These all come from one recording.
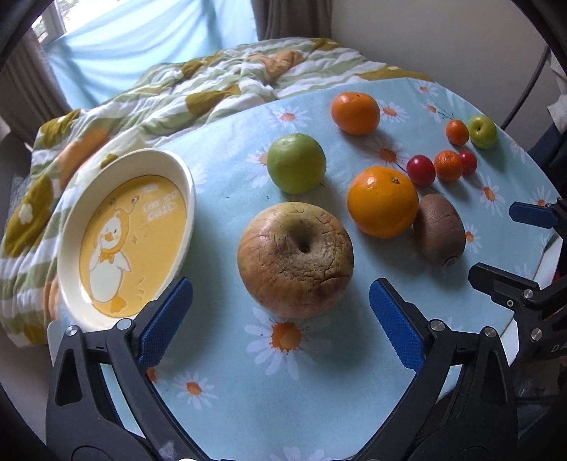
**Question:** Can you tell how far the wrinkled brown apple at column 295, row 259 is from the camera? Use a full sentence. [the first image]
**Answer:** The wrinkled brown apple at column 295, row 259 is at a depth of 11 centimetres.

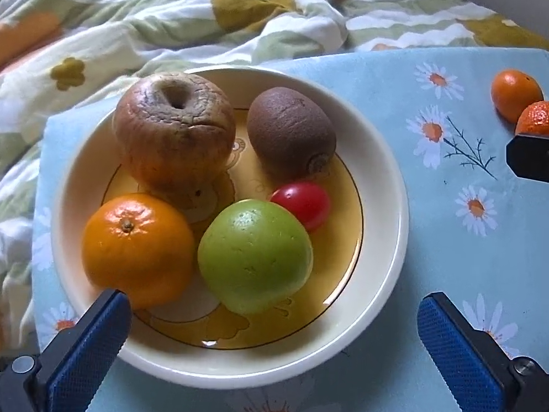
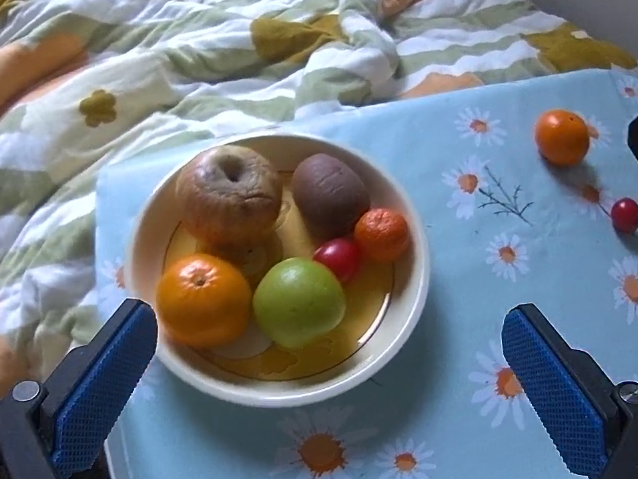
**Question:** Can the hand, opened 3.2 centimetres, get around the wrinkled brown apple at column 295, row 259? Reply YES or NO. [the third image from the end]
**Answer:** NO

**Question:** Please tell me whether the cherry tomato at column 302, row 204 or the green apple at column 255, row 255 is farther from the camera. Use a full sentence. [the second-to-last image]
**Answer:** Measured from the camera, the farther of the cherry tomato at column 302, row 204 and the green apple at column 255, row 255 is the cherry tomato.

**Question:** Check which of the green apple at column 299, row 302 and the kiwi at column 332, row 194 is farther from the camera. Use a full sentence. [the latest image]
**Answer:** Between the kiwi at column 332, row 194 and the green apple at column 299, row 302, the one that lies farther from the camera is the kiwi.

